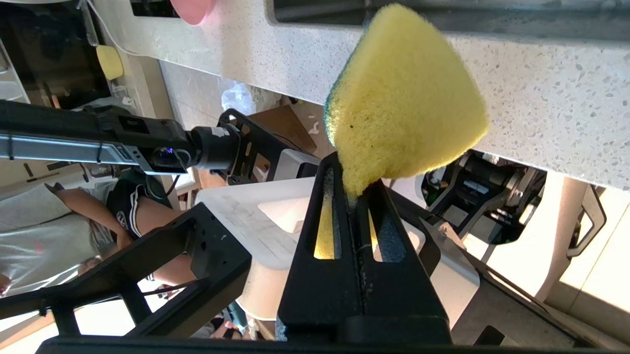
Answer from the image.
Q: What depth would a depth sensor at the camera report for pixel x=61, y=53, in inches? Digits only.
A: 45.3
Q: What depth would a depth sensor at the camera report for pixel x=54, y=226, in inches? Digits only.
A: 48.4
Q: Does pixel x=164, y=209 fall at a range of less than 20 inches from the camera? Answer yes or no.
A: no
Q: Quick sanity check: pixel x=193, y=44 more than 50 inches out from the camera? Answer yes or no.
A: no
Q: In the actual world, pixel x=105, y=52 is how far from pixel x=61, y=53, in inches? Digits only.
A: 7.1
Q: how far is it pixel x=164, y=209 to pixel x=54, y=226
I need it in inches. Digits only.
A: 16.6
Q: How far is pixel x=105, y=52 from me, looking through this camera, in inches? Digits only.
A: 44.3
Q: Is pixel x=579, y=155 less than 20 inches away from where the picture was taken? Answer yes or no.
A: yes
